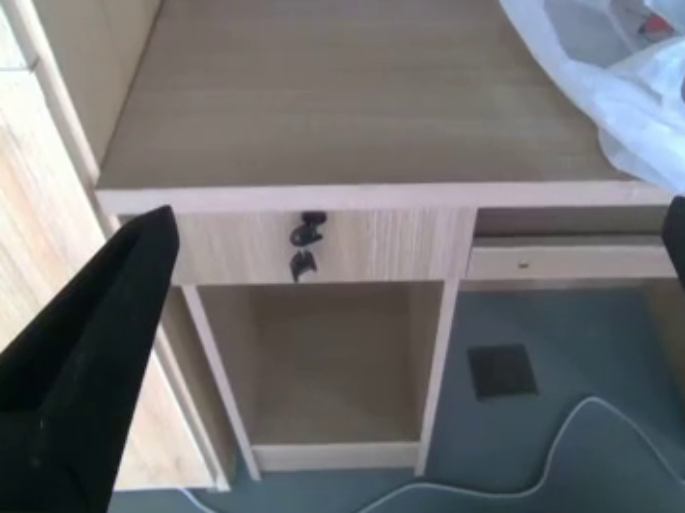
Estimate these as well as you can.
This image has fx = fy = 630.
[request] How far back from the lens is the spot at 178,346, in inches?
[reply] 27 in
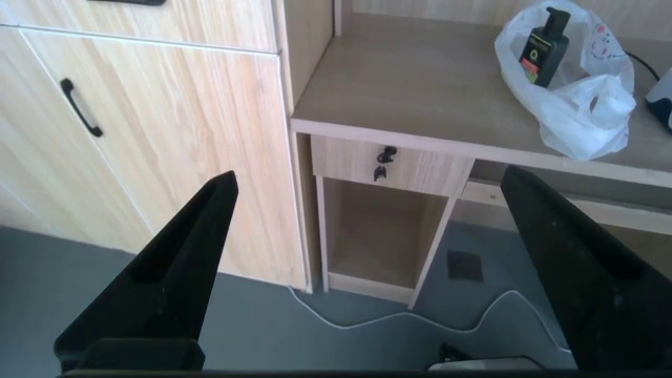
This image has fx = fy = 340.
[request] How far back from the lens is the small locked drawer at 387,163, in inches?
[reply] 23 in
